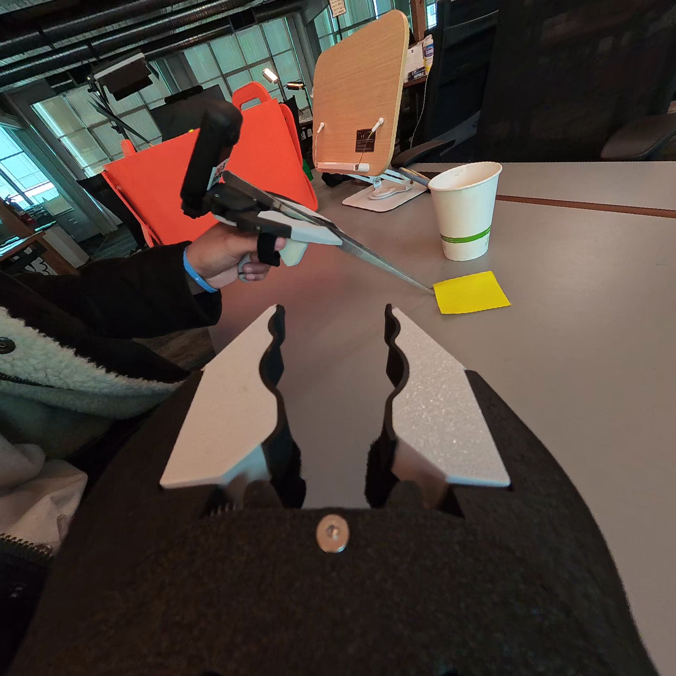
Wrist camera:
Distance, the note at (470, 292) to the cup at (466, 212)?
10.6 centimeters.

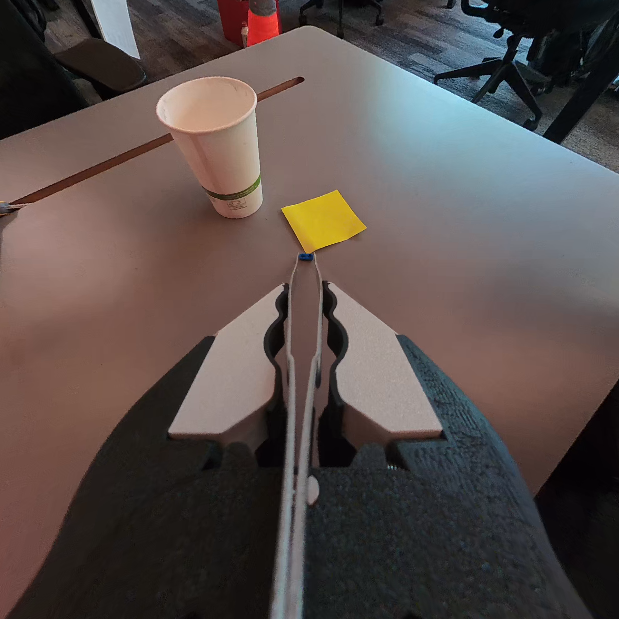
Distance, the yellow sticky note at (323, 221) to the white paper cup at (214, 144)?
13.8 centimeters.

